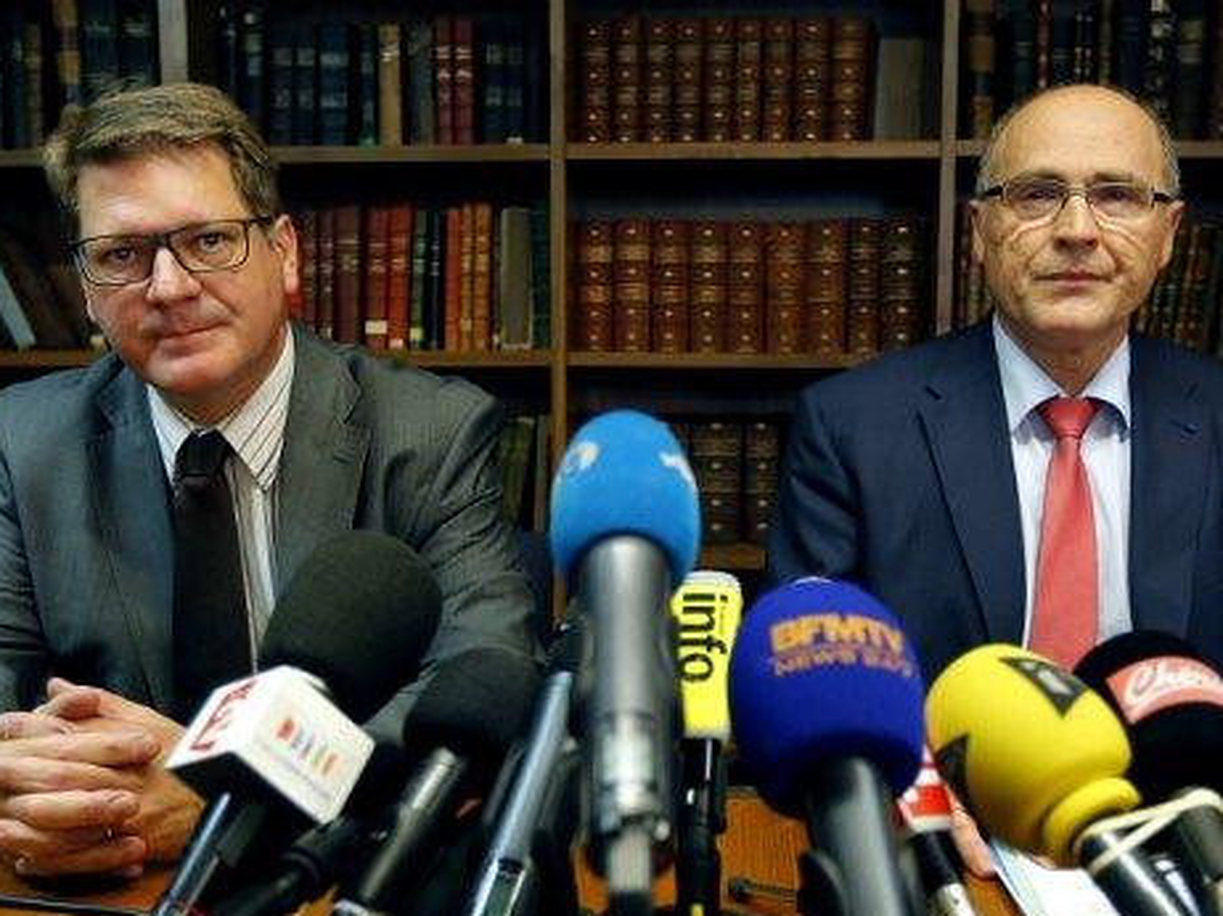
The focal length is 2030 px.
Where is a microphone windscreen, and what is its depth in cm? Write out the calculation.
Position in the image: (824, 689)
Opposite edges: (800, 811), (814, 581)
Apparent span = √((814 − 800)² + (811 − 581)²) = 230 px
Physical span ≈ 8.9 cm
Distance = focal length × physical span ÷ apparent span = 2030 × 8.9 ÷ 230 = 78.6 cm
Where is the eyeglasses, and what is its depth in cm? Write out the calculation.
Position in the image: (176, 242)
Opposite edges: (78, 263), (273, 218)
Apparent span = √((273 − 78)² + (263 − 218)²) = 200 px
Physical span ≈ 13.7 cm
Distance = focal length × physical span ÷ apparent span = 2030 × 13.7 ÷ 200 = 139.1 cm
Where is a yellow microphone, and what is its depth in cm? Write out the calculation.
Position in the image: (1028, 747)
Opposite edges: (949, 665), (1097, 816)
Apparent span = √((1097 − 949)² + (816 − 665)²) = 211 px
Physical span ≈ 8.4 cm
Distance = focal length × physical span ÷ apparent span = 2030 × 8.4 ÷ 211 = 80.8 cm
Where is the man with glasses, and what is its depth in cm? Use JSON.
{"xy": [1076, 451], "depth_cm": 150.9}
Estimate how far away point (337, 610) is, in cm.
86.4
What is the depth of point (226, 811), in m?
0.788
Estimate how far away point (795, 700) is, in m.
0.773
